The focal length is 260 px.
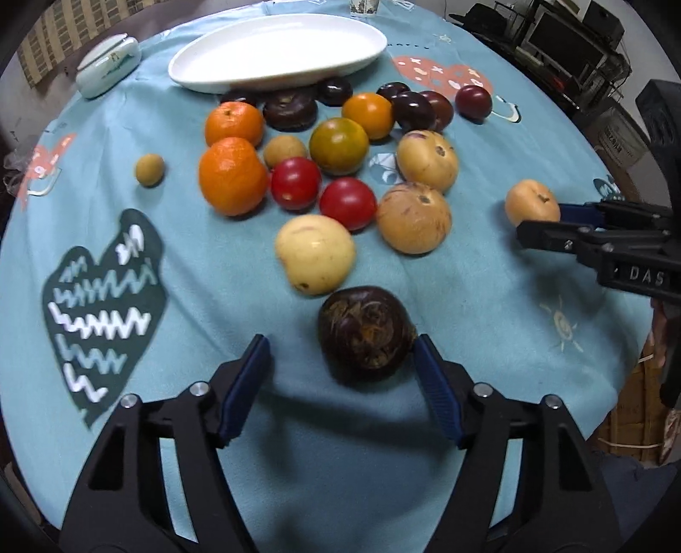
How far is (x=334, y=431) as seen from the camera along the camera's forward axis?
11.1cm

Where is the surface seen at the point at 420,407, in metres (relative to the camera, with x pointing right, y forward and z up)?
(0.041, 0.117, -0.071)

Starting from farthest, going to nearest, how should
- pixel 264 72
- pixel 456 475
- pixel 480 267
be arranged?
pixel 264 72
pixel 480 267
pixel 456 475

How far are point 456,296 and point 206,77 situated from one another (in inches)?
12.71

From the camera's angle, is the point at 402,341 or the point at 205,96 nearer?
the point at 402,341

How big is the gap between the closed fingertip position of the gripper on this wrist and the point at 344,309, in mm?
25

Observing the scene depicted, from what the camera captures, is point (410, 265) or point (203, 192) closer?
point (203, 192)

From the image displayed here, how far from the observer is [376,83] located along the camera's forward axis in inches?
8.56

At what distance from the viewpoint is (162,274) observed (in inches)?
5.14

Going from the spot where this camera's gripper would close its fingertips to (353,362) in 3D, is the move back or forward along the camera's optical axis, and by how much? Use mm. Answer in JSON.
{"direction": "back", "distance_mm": 24}

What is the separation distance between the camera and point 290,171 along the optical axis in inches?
5.32

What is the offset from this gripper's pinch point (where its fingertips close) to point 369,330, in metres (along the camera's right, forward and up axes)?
(0.012, -0.022, 0.009)

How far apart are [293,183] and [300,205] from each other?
0.56 inches

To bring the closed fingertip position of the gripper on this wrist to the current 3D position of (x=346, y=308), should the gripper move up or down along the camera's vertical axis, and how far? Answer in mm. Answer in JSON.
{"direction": "up", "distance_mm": 18}

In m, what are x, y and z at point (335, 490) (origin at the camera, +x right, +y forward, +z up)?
(-0.003, 0.098, -0.112)

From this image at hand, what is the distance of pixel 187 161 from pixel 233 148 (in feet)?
0.248

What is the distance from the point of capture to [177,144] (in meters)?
0.171

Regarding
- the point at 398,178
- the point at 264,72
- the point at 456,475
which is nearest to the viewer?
the point at 456,475

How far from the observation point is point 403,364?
4.92 inches

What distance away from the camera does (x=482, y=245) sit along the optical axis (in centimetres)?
15.7

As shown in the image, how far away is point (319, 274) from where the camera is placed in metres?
0.115

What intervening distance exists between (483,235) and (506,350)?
7.9 cm

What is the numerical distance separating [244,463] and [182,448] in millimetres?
76

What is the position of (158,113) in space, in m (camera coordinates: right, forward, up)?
(-0.190, 0.187, 0.164)

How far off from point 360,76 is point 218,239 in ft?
0.731

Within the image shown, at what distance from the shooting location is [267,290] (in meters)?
0.135
